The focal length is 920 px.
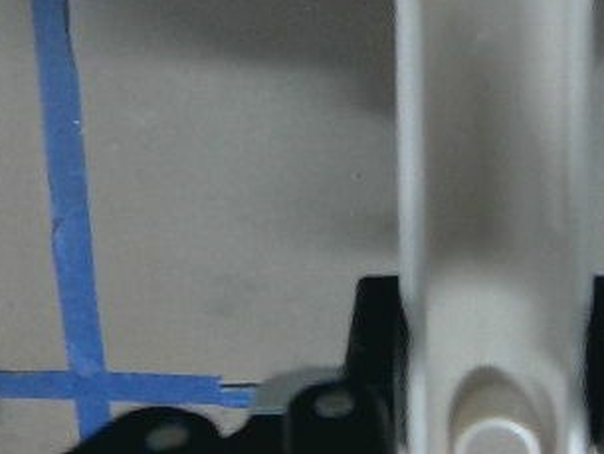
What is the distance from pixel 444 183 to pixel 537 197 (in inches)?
0.61

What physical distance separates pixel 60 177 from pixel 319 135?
6.6 cm

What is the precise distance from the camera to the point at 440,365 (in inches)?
6.06

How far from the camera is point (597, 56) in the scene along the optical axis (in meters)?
0.212

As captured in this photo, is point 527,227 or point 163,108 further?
point 163,108

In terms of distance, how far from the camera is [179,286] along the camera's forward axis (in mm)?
246

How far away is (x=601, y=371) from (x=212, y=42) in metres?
0.127

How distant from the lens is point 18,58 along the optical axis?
229 millimetres

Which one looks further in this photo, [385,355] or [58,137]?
[58,137]

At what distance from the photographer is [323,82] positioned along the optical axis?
22.2 cm

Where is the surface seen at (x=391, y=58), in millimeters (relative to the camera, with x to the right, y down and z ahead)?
(21, -41, 218)

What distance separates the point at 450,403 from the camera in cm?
15.4

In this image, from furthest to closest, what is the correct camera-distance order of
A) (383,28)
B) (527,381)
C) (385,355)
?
1. (383,28)
2. (527,381)
3. (385,355)

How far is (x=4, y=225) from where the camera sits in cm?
24.6

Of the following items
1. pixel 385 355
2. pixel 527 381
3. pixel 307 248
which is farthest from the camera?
pixel 307 248

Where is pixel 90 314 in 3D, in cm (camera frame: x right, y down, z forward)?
(-5.5, 2.2, 25.3)

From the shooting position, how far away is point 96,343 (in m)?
0.257

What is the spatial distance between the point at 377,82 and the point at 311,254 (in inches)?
1.91

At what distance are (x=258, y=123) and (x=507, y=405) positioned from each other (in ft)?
0.344

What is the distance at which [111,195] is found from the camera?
0.784 ft

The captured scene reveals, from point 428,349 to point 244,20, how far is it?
10.1 centimetres

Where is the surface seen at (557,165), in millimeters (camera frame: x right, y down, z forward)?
(42, -10, 146)

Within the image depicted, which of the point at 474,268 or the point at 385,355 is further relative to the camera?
the point at 474,268
